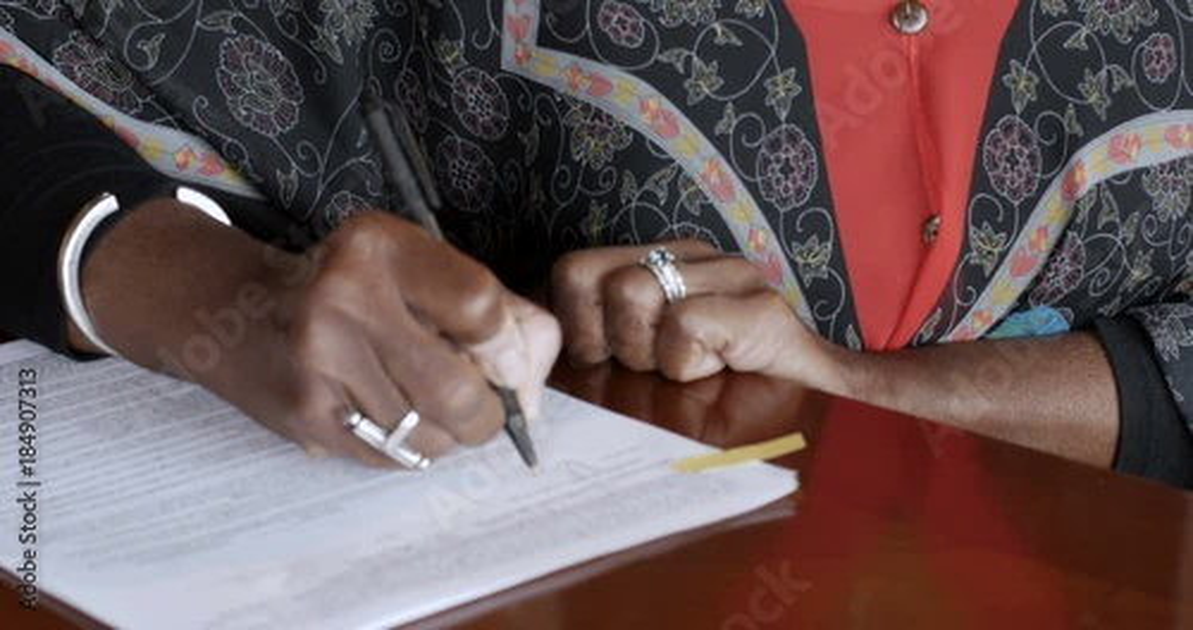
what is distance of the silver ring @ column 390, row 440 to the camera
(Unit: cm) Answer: The depth is 85.5 centimeters.
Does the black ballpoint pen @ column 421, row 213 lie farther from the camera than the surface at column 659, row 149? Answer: No
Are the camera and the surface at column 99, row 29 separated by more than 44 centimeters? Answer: Yes
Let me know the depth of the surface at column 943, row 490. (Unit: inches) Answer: About 34.2 inches.
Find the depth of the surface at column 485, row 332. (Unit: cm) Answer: Somewhere near 83.9 centimeters.
